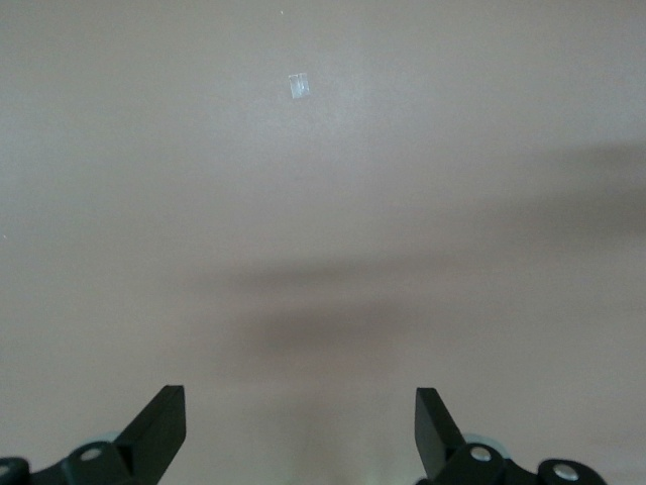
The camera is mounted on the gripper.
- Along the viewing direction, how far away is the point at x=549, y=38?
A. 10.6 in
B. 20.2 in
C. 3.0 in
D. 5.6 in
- B
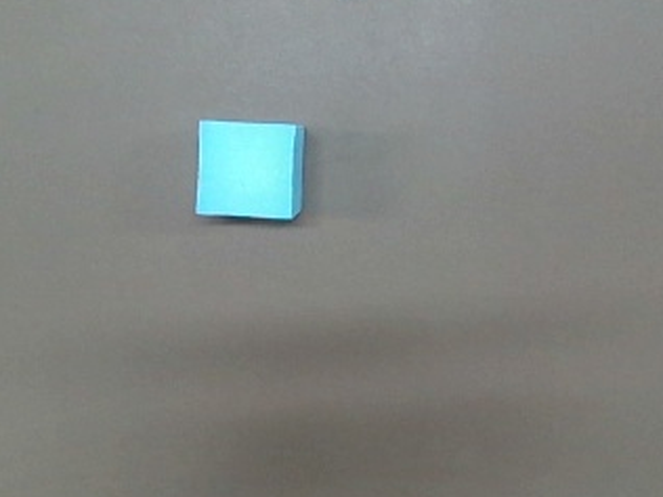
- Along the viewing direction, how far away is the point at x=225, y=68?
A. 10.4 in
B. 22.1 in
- B
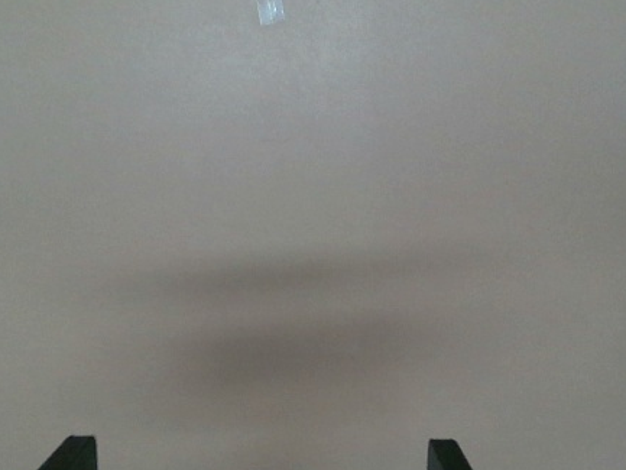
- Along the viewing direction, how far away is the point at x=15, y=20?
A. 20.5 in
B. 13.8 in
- A
